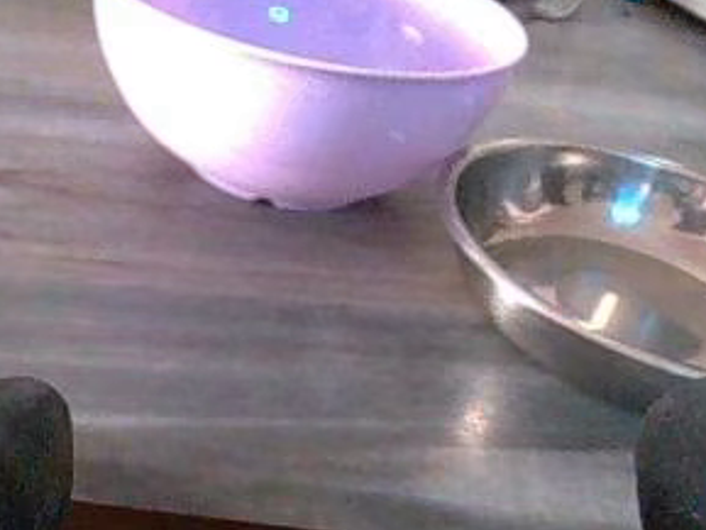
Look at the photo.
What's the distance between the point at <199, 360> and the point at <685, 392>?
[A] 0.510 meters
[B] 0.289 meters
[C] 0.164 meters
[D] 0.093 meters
[C]

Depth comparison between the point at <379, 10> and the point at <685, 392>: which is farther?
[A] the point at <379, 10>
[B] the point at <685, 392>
[A]

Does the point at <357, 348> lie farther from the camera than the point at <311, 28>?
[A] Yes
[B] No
[B]

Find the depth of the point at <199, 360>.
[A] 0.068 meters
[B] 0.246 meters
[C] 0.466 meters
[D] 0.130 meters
[B]

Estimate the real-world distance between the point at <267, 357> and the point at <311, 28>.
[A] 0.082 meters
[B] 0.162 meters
[B]

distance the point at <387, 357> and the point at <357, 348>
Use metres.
0.008 meters

